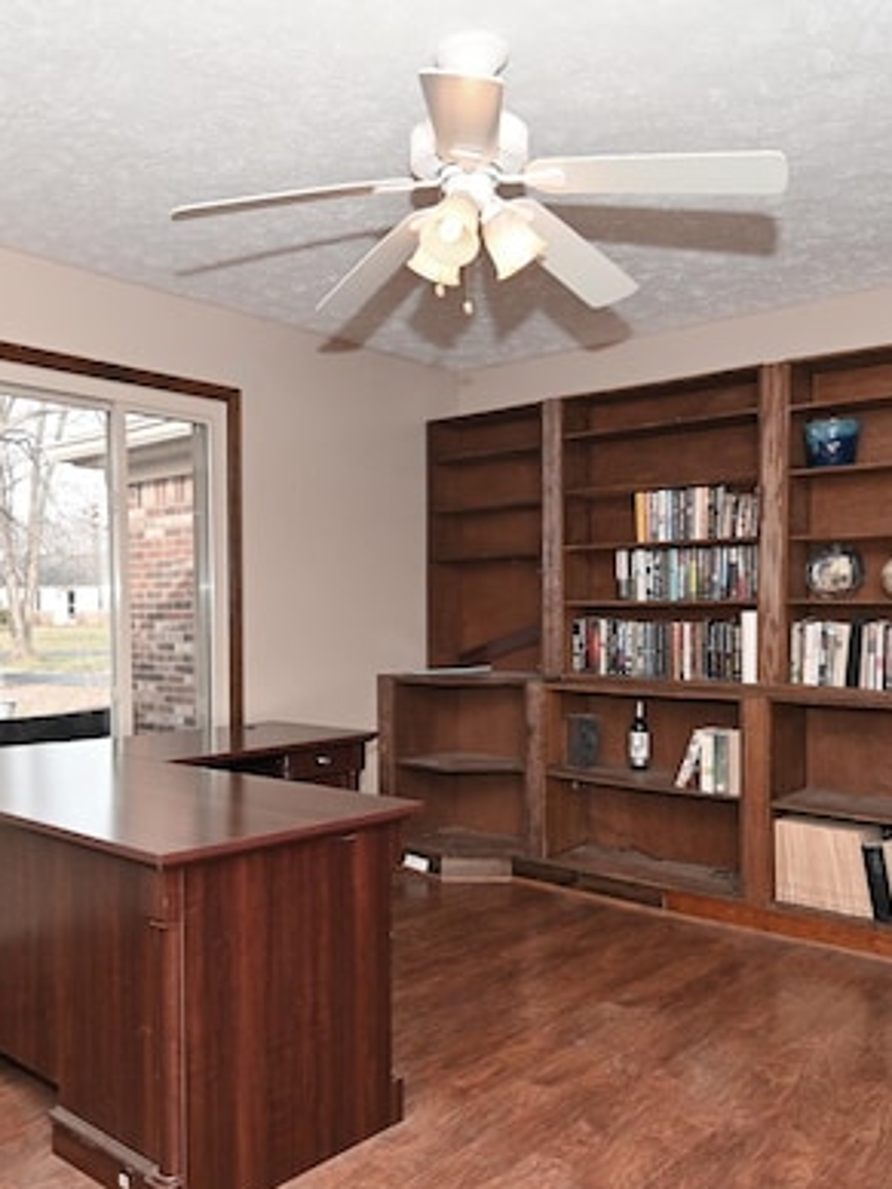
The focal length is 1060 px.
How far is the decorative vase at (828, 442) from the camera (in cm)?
418.8
